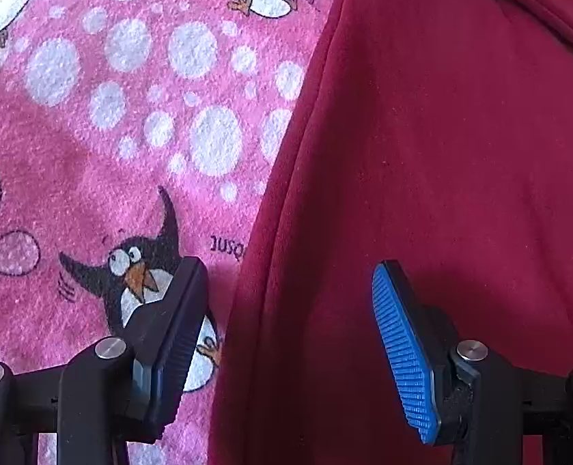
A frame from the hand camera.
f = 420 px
[request] Given 9.7 cm, is the spot at (126, 52) nearer the camera than that?
[reply] No
[request] what is distance of the spot at (341, 206) to the camera
No need to be exact.
[reply] Roughly 14 cm
[request] camera to the spot at (437, 272) distance pls
No need to be exact.
[reply] Roughly 14 cm
[request] Find the depth of the spot at (225, 418). No need to be exact.
[reply] Roughly 11 cm
[request] From the camera's point of view, which is nearer: the spot at (204, 179) or the spot at (540, 127)?
[reply] The spot at (204, 179)
[request] Can you tell how far the spot at (367, 325) is from the camera? No need to be exact.
[reply] Roughly 13 cm
